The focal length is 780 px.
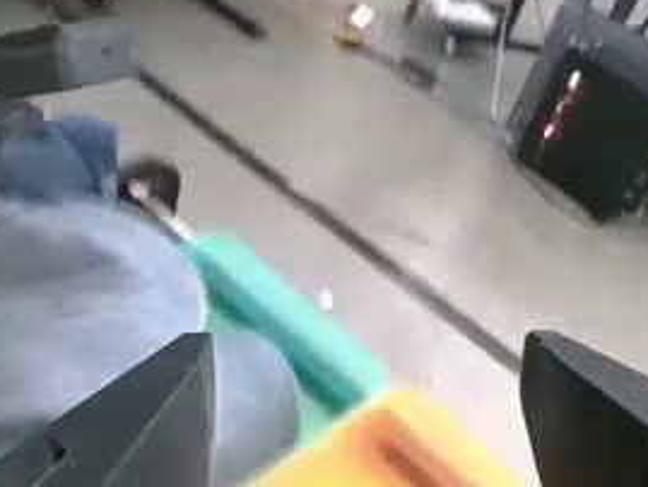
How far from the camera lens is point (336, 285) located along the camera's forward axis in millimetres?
2130

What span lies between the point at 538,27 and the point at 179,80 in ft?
6.07

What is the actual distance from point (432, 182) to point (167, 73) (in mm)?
1035

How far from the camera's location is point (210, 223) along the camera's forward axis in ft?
7.23

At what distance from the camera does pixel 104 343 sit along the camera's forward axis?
0.916 feet

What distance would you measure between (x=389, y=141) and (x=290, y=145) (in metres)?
0.43

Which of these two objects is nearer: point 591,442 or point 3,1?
point 591,442

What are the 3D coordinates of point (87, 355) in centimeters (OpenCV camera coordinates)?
(-8.3, 3.9, 27.2)

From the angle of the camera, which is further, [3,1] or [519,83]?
[519,83]

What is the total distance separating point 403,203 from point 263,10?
1518mm

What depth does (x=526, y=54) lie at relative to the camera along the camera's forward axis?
3.75 m

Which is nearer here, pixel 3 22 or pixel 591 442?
pixel 591 442

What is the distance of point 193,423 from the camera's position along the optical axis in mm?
91

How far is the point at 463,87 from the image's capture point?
135.93 inches

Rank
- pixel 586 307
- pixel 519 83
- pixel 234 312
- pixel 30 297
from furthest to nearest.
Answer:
pixel 519 83, pixel 586 307, pixel 234 312, pixel 30 297

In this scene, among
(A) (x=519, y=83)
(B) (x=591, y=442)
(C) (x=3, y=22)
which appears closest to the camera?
(B) (x=591, y=442)

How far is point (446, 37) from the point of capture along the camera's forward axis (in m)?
3.86

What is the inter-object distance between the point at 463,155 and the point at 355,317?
1147 mm

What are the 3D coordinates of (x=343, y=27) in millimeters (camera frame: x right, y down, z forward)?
(89, -1025, 3695)

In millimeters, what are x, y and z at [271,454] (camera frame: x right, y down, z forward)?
(-34, 132, 492)

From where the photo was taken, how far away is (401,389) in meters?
0.53

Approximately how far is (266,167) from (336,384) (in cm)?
198.4

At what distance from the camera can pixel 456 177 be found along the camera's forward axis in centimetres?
280.4
